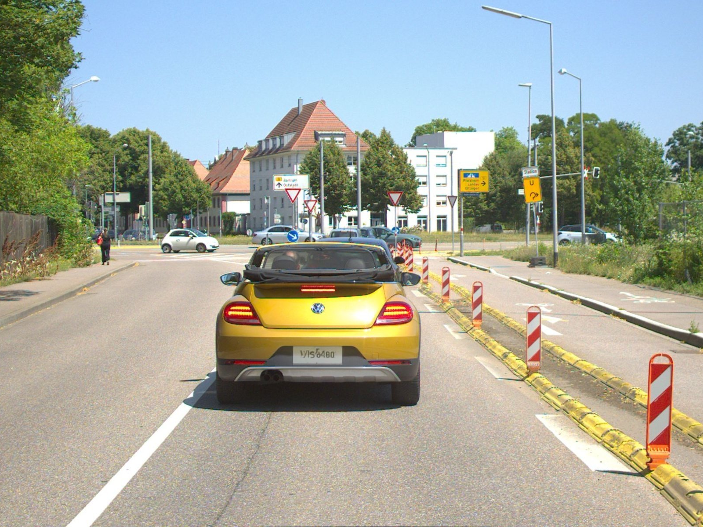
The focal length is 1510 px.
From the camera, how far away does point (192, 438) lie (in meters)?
11.6

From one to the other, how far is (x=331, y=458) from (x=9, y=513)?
8.55 ft

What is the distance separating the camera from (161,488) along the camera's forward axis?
30.6 ft

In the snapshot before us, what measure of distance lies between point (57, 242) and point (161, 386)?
39.2 metres

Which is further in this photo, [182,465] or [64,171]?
[64,171]

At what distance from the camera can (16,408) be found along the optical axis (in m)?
13.8

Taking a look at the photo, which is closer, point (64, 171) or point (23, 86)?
point (23, 86)

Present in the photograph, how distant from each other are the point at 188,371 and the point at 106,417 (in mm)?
4279

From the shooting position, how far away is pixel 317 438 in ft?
37.7

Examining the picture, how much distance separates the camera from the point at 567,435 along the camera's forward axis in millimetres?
11800

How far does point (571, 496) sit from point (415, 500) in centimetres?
94

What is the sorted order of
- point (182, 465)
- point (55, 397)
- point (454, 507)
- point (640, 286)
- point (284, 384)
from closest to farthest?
point (454, 507) → point (182, 465) → point (284, 384) → point (55, 397) → point (640, 286)

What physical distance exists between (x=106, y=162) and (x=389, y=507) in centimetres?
2850

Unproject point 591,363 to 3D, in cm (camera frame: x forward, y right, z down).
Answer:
(1718, 274, 113)

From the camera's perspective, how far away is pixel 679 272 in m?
36.3

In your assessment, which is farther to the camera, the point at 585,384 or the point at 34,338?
the point at 34,338

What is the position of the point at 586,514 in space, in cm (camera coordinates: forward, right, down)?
(851, 133, 141)

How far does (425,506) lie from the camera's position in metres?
8.76

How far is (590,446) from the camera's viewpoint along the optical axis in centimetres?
1118

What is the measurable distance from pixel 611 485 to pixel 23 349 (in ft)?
42.4

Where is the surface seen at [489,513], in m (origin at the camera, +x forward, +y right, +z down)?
(8.42, 0.77, 1.39)

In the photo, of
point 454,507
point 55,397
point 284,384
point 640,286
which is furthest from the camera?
point 640,286

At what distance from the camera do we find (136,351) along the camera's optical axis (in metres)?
20.0
